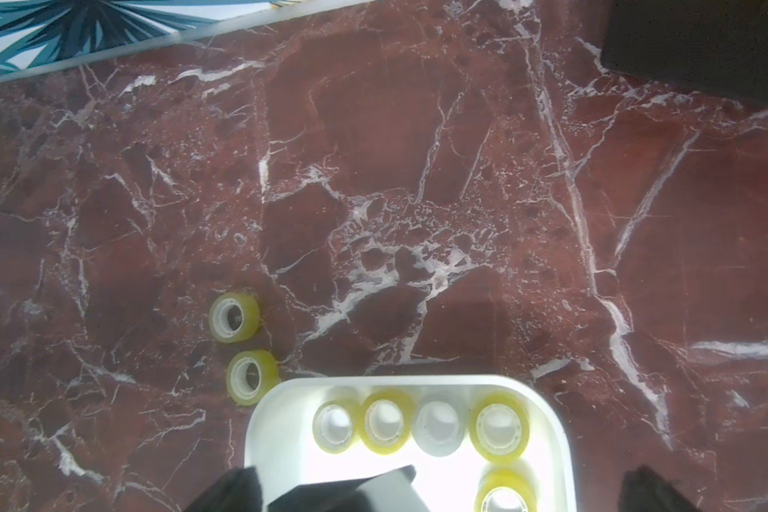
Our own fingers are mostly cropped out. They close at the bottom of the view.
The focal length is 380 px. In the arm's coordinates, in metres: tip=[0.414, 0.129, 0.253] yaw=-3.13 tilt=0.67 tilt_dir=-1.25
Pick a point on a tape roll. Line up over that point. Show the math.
Tape roll: pixel (236, 312)
Where the gripper would land: (503, 384)
Offset right in the picture ≈ -0.270 m
Offset up in the picture ≈ 0.056 m
Picture right, in the arm's axes = (cos(yaw), sin(yaw)) = (cos(-3.13), sin(-3.13)) = (-1.000, -0.012)
Picture up, in the arm's axes = (-sin(yaw), cos(yaw)) = (0.012, -1.000)
Move = offset right × picture right + offset up × picture up = -0.270 × (-1.000, -0.012) + 0.056 × (0.012, -1.000) = (0.271, -0.053) m
Target = tip + move = (0.414, 0.129) + (0.271, -0.053) = (0.685, 0.076) m
Distance to move = √(0.271² + (-0.053)²) = 0.276 m
Lined up already (within 0.02 m)? 0.276 ≥ 0.02, so no
